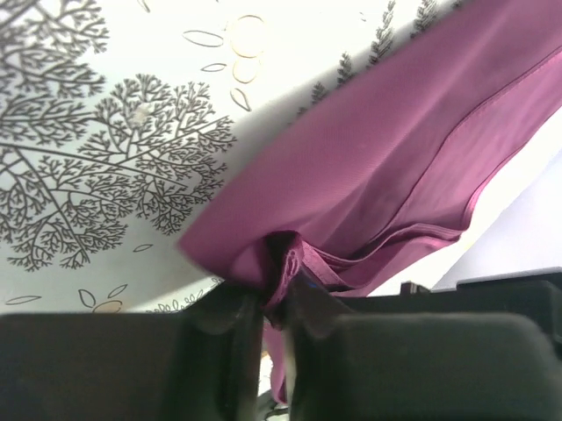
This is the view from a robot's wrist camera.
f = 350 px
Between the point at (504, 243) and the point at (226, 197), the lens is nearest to the point at (226, 197).
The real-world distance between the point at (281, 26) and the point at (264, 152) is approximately 34 millimetres.
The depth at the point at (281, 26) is 83 millimetres.
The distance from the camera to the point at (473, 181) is 263 millimetres.
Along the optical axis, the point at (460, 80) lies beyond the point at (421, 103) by 41 millimetres.
